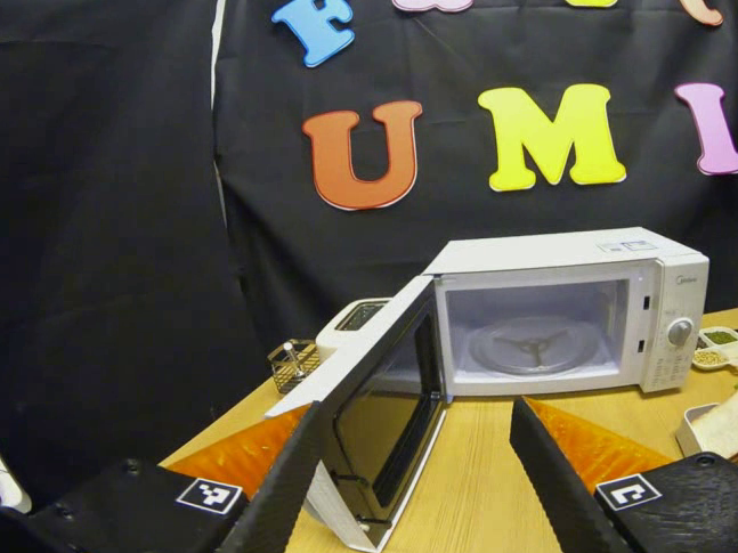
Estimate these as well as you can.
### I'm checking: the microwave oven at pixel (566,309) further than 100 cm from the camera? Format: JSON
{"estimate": false}

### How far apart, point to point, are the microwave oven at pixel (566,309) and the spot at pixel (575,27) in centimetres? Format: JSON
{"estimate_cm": 79.2}

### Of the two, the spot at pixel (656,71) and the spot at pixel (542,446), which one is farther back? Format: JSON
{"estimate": "spot at pixel (656,71)"}

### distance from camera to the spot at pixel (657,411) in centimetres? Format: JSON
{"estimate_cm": 36.2}

